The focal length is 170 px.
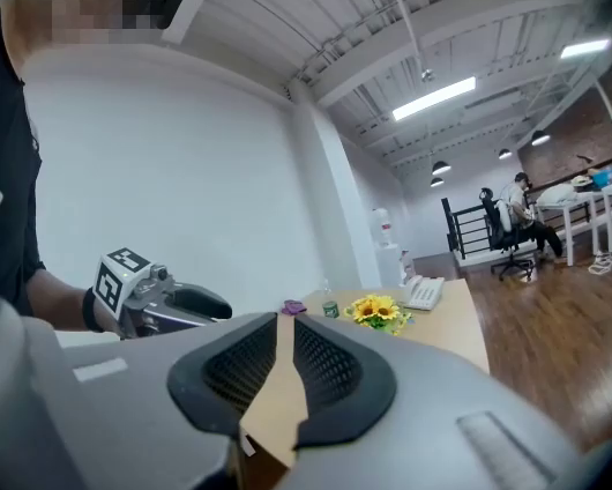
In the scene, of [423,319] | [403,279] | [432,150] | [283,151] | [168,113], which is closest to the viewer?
[423,319]

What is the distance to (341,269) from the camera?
5.095 ft

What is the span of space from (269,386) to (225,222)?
0.82m

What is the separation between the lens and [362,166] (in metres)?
3.01

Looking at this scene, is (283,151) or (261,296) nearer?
(261,296)

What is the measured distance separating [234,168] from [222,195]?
0.24 m

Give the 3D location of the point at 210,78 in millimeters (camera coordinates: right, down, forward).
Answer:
(-739, -1342, 916)

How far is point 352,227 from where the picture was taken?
1.55m

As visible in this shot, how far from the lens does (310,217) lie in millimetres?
1518

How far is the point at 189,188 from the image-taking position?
783mm

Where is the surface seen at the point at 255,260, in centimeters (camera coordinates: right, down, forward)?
(-30.7, 9.9, 104.0)

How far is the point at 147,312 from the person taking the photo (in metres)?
0.15

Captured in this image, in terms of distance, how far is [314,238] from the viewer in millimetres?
1520

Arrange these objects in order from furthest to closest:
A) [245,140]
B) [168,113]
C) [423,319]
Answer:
[245,140] > [168,113] > [423,319]

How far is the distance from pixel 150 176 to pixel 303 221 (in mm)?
1109

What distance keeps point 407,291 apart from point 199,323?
834mm

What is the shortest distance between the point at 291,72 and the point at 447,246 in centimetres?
589.1

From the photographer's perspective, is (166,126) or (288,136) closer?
(166,126)

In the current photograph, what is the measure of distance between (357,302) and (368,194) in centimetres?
273.8

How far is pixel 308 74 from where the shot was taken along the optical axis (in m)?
1.48

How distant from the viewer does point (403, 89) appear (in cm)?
191.0

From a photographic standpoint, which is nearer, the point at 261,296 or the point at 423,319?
the point at 423,319

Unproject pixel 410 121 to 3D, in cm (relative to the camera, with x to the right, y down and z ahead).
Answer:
(198.2, -219.7, 254.6)
